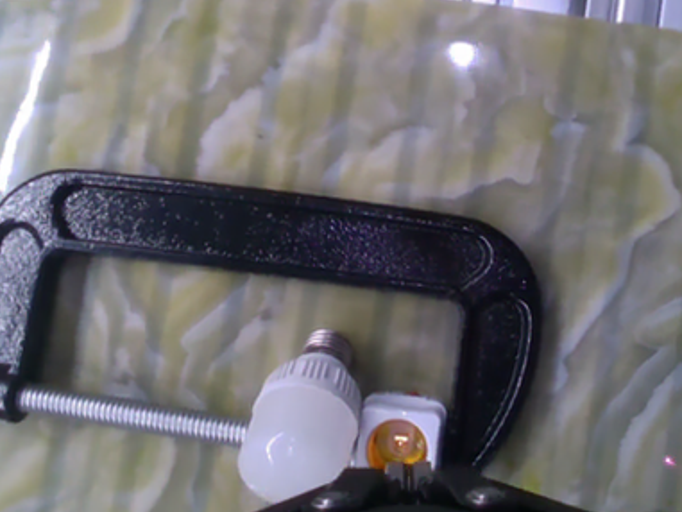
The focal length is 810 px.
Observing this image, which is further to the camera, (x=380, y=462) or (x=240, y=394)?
(x=240, y=394)

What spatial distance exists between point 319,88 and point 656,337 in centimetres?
22.4

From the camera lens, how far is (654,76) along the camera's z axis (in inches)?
16.54

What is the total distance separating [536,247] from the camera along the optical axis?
42.1 centimetres

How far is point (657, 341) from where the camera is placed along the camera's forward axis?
409 millimetres

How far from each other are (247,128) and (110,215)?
3.38 inches

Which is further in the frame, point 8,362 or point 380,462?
point 8,362

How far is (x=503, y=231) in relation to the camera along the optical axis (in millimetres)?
424

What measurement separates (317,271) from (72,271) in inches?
5.33

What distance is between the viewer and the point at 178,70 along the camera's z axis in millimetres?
457

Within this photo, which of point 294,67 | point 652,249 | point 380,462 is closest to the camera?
point 380,462

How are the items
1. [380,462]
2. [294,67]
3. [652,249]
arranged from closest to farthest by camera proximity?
[380,462], [652,249], [294,67]

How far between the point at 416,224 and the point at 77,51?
8.38 inches

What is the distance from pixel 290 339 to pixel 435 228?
0.321ft

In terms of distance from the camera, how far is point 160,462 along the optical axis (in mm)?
440

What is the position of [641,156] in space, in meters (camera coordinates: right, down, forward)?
(0.160, -0.053, 0.417)

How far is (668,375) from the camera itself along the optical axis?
0.407 meters

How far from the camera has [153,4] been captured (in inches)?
18.21

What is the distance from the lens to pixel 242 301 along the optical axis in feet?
1.448

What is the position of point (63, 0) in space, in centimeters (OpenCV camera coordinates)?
(-15.3, -14.2, 47.0)

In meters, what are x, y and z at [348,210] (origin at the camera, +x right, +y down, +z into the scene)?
(0.004, -0.024, 0.424)

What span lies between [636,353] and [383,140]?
175 mm
